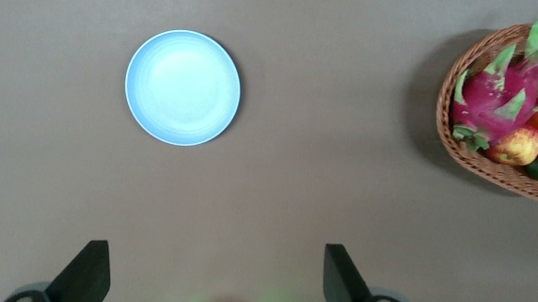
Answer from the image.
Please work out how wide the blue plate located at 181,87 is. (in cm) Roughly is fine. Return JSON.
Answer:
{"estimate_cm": 20}
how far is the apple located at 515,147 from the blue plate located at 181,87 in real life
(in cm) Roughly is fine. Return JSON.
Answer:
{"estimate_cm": 54}
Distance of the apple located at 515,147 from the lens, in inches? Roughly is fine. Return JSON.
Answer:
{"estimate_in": 22}
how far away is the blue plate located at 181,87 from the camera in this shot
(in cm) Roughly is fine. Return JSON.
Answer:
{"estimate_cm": 64}
